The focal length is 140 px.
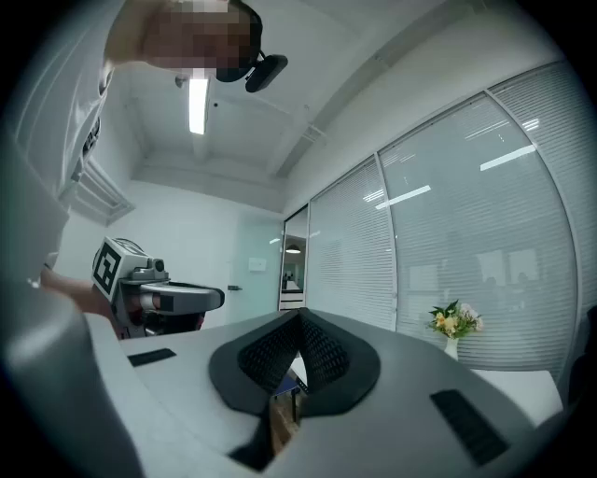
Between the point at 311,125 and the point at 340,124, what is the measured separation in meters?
0.41

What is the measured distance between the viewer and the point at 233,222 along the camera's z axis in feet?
7.52

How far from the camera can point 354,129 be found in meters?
1.33

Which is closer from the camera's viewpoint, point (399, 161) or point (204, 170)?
point (399, 161)

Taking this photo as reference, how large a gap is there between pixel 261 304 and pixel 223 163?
2.76 metres

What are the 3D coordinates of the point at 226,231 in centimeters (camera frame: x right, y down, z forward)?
(-123.2, -11.3, 220.7)

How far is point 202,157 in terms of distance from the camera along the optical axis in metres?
2.14

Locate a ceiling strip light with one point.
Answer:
(197, 105)

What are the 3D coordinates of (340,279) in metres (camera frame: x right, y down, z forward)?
(0.367, 0.382, 1.238)

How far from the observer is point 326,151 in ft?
5.78

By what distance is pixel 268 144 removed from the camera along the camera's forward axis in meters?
2.25

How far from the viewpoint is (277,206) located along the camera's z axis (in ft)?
9.11

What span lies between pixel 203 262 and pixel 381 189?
2.48 meters

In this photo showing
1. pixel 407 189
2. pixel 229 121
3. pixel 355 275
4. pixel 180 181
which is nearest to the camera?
pixel 407 189

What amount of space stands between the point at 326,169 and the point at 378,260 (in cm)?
133.9

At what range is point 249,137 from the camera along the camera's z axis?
2.10 meters

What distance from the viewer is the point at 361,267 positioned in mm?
1065

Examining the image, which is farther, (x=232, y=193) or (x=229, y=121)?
(x=232, y=193)
